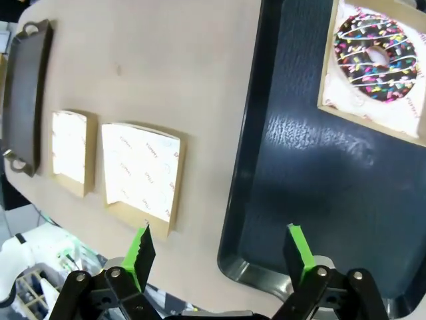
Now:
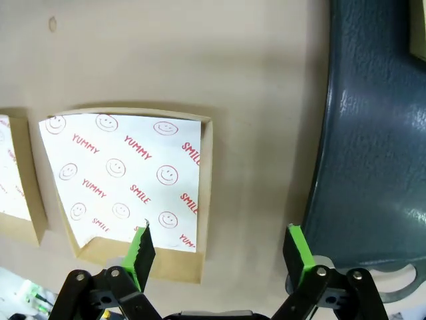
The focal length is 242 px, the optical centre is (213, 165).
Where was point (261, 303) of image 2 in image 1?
[212, 281]
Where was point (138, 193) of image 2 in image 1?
[148, 177]
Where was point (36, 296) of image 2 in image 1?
[67, 255]
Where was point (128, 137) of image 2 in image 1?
[147, 143]
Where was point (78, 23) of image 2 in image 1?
[132, 74]
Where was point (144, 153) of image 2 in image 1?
[154, 154]
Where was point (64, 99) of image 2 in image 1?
[120, 115]
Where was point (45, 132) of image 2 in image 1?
[104, 131]
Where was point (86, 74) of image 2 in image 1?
[133, 105]
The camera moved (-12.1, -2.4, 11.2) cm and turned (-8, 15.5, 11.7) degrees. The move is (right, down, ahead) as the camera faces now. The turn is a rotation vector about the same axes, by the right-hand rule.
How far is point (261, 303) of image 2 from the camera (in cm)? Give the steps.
In image 1: (212, 281)
Lens distortion: too large to triangulate
Estimated depth ≈ 24.6 cm
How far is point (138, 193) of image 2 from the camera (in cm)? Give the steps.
In image 1: (148, 177)
Lens distortion: small
With the camera's turn undone = (148, 177) rotated by (8, -15.5, -11.7) degrees = (72, 164)
Shift in x = 72 - 138 = -66 px
Pixels from centre = 72 - 213 = -141 px
Depth = (focal length · move right - pixels from centre · move ahead) / shift = (242 · (-12.1) - (-141) · 11.2) / (-66) = (-2928.2 - (-1579.2)) / (-66) = -1349 / (-66) = 20.4 cm
